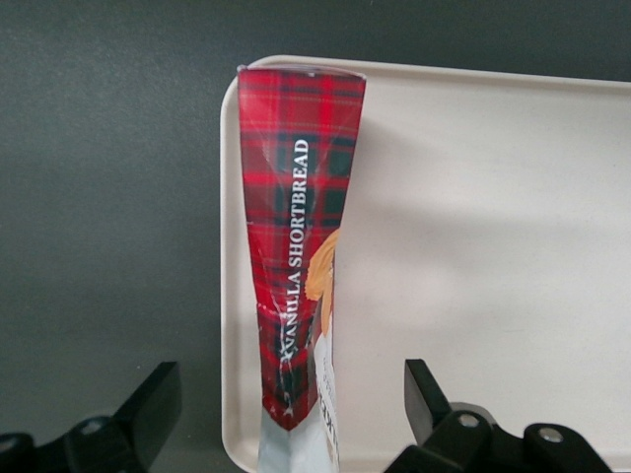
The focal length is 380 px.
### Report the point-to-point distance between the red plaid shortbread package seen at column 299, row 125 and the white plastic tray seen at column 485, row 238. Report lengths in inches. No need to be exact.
~7 inches

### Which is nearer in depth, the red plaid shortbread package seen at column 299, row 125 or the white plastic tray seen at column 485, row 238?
the red plaid shortbread package

